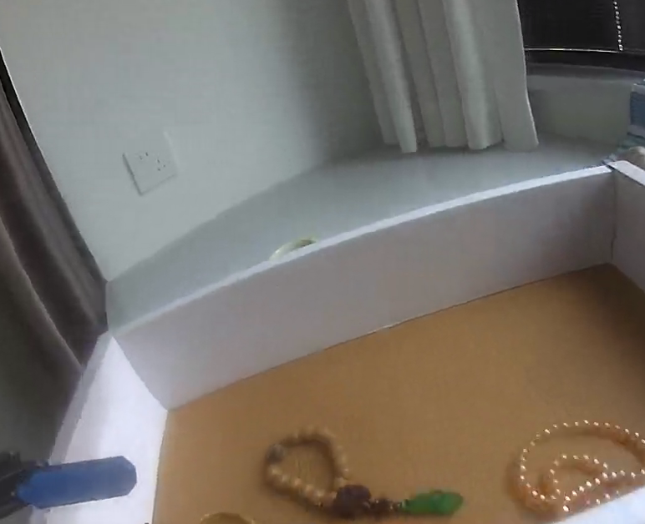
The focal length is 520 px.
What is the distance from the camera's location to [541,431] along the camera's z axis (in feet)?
0.948

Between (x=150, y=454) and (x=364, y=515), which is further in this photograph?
(x=150, y=454)

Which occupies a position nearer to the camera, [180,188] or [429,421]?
[429,421]

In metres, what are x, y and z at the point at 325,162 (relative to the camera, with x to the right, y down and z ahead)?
(-0.001, -0.208, 1.061)

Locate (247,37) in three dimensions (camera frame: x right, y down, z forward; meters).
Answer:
(-0.164, -0.442, 0.933)

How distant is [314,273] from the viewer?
1.382 ft

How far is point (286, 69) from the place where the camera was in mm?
982

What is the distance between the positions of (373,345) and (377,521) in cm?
17.7

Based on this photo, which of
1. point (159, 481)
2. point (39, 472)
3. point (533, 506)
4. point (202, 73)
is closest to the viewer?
point (39, 472)

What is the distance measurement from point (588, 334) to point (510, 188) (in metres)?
0.137

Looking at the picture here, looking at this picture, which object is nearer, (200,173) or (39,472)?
(39,472)

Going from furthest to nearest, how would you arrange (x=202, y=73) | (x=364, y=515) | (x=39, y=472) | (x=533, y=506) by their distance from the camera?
(x=202, y=73) → (x=364, y=515) → (x=533, y=506) → (x=39, y=472)

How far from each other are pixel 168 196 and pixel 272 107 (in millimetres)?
259

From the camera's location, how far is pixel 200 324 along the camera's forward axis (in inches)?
16.96

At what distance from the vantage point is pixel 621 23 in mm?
733

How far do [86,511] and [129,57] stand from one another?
82.1cm

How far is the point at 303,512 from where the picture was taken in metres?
0.303

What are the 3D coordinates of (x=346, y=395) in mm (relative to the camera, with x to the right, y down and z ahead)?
(18, 104, 389)

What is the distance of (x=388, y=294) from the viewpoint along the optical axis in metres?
0.434

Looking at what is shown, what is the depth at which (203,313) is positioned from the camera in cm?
42.6

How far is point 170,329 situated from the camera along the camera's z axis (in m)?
0.428

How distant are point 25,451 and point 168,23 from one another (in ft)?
2.492

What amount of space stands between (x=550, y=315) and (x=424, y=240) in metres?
0.122
